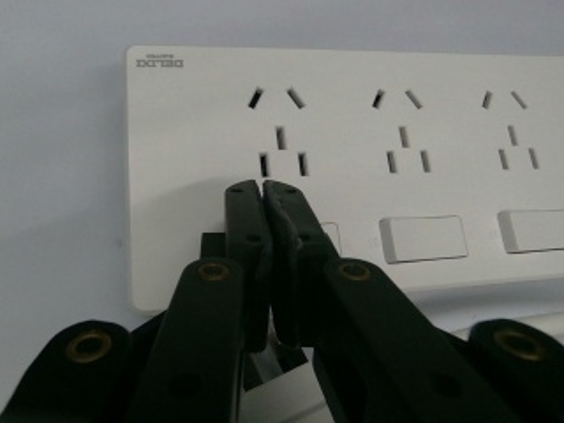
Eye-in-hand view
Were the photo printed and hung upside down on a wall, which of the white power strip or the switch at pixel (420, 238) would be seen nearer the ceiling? the switch
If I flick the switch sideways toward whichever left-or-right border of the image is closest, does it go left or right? right
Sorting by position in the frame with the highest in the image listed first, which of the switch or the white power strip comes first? the white power strip
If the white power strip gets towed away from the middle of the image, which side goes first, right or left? right
